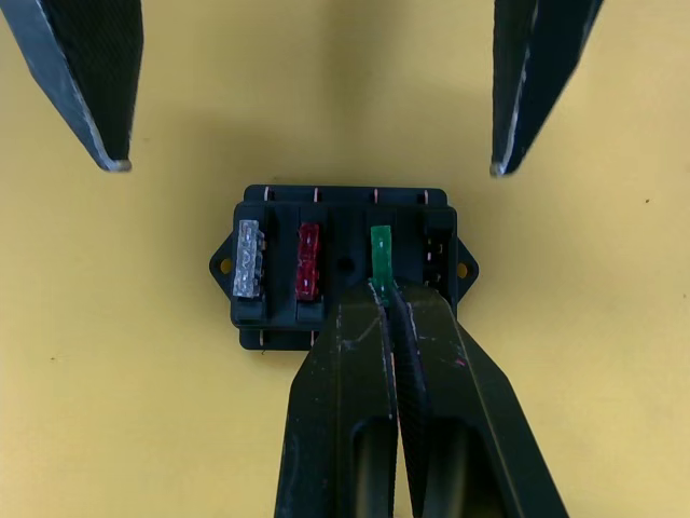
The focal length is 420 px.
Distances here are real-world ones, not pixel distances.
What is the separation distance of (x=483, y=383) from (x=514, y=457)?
1.1 centimetres

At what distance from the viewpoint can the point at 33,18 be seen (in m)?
0.07

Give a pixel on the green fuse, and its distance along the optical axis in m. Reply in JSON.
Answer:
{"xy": [382, 250], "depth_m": 0.110}

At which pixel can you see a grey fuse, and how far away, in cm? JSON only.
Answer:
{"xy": [248, 260], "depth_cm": 11.5}

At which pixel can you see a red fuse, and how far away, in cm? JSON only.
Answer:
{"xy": [307, 262], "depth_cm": 11.4}

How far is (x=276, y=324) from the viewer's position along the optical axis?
12.0cm

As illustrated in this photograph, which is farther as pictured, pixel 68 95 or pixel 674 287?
pixel 674 287

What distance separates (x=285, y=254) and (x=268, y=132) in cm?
4.6

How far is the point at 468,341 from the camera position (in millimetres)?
69

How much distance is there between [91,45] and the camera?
0.07 m

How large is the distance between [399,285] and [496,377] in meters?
0.04

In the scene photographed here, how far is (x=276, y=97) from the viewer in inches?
5.58

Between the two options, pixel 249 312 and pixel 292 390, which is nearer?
pixel 292 390

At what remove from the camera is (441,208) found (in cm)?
12.2

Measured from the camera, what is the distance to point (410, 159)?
0.475 feet

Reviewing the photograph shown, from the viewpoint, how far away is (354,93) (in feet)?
0.47

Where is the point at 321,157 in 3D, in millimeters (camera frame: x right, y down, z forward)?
(-8, -34, 143)

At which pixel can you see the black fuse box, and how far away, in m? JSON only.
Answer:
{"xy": [328, 283], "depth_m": 0.120}

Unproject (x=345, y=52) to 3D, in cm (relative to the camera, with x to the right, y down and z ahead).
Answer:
(0.1, -7.1, 14.4)

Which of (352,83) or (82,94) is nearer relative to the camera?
(82,94)
